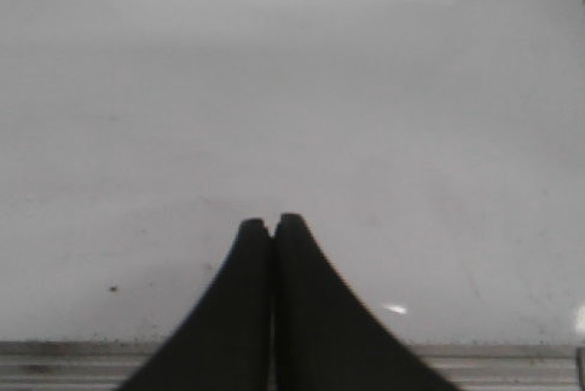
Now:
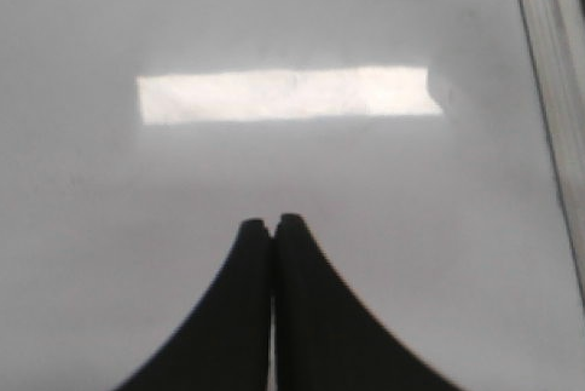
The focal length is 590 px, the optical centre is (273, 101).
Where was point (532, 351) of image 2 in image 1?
[532, 149]
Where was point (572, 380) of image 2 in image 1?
[574, 179]
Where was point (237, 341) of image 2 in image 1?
on the gripper
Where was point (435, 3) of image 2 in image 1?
out of view
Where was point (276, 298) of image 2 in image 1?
on the gripper
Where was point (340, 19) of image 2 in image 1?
out of view
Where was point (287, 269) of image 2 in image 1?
on the gripper
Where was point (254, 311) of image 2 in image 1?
on the gripper
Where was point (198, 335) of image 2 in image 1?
on the gripper
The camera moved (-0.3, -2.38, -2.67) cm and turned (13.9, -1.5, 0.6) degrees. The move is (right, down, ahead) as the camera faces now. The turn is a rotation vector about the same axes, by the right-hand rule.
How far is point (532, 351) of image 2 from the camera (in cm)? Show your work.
Same point in image 1: (532, 149)
Lens distortion: small
Corrected for the turn = (532, 149) rotated by (-13.9, 1.5, -0.6) degrees = (566, 298)
Shift in y = 298 - 351 = -53 px
Pixels from centre = 298 - 101 = 197 px
Depth = (focal length × move down - pixels from centre × move ahead) / shift = (590 × (-2.38) - 197 × (-2.67)) / (-53) = (-1404.2 - (-525.99)) / (-53) = -878.21 / (-53) = 16.6 cm
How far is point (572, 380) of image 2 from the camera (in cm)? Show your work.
Same point in image 1: (574, 179)
Lens distortion: small
Corrected for the turn = (574, 179) rotated by (-13.9, 1.5, -0.6) degrees = (616, 331)
Shift in y = 331 - 380 = -49 px
Pixels from centre = 331 - 101 = 230 px
Depth = (focal length × move down - pixels from centre × move ahead) / shift = (590 × (-2.38) - 230 × (-2.67)) / (-49) = (-1404.2 - (-614.1)) / (-49) = -790.1 / (-49) = 16.1 cm
